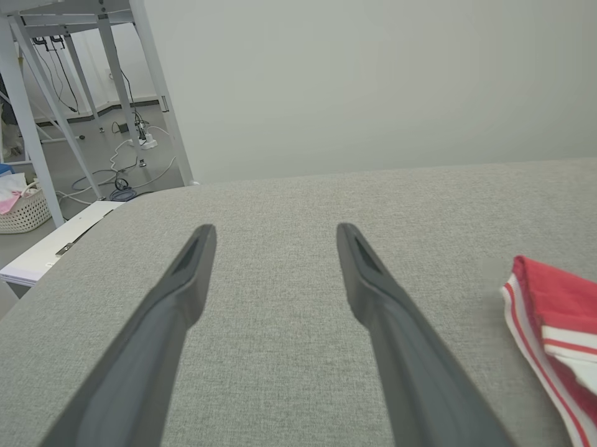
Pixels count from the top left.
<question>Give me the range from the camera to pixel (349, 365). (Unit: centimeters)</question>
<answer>21.1cm</answer>
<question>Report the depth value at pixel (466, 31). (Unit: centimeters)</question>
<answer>55.4cm</answer>
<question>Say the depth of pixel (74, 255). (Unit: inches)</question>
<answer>14.0in</answer>
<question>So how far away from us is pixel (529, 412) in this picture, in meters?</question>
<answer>0.184m</answer>
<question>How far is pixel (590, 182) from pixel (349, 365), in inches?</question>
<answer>15.0in</answer>
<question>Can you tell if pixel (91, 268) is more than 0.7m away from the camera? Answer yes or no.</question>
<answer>No</answer>
